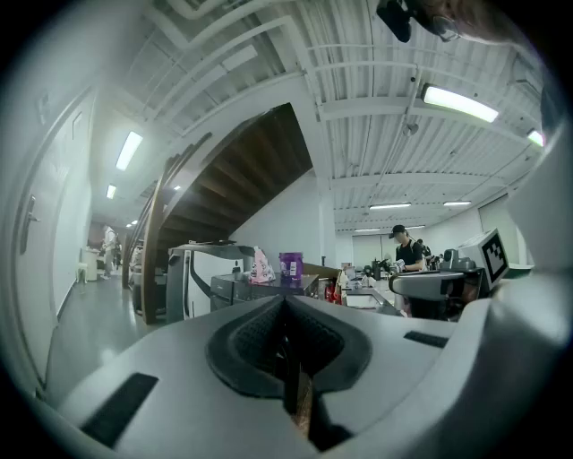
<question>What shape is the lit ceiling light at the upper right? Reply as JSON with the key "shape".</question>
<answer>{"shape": "rectangular"}</answer>
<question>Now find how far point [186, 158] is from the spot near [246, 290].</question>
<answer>1.80 m.</answer>
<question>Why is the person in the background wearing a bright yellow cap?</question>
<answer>The person's cap is black, not bright yellow.</answer>
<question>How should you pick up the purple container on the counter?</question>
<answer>Grip its sides gently, keeping it upright.</answer>
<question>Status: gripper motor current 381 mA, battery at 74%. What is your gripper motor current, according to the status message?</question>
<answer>381 mA</answer>
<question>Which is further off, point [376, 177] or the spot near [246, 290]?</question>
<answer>Point [376, 177].</answer>
